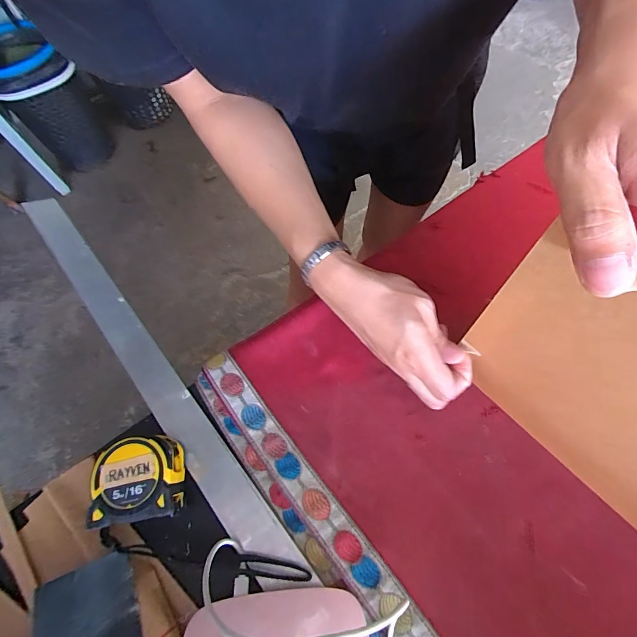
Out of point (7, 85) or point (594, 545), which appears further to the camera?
point (7, 85)

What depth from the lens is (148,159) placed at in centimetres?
171.3

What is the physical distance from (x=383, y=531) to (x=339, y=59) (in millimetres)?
361

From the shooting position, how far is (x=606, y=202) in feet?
0.46

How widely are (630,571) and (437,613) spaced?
5.82 inches

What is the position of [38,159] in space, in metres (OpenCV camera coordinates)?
(-1.210, -0.687, 1.527)

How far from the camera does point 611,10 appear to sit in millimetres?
162

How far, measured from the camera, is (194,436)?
1.054ft

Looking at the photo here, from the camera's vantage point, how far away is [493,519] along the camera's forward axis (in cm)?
28.1

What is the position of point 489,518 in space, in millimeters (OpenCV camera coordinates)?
(137, 160, 282)

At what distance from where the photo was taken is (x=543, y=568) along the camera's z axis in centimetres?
26.7

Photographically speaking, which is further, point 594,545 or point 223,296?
point 223,296

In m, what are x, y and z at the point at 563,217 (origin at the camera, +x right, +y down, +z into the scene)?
(0.107, -0.044, 0.154)

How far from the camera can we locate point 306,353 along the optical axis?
34.7 cm

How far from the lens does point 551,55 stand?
5.649 ft

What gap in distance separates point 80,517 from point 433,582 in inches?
11.30

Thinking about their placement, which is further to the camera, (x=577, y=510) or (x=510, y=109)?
(x=510, y=109)

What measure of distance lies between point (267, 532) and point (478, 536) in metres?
0.17

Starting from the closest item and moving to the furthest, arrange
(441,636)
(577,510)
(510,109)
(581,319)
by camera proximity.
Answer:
(581,319)
(441,636)
(577,510)
(510,109)

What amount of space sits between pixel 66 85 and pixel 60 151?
28.6 centimetres

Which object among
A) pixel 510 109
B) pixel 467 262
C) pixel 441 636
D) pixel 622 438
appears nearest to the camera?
pixel 622 438

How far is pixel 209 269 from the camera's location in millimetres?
1324

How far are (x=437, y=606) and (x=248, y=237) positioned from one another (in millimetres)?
1276
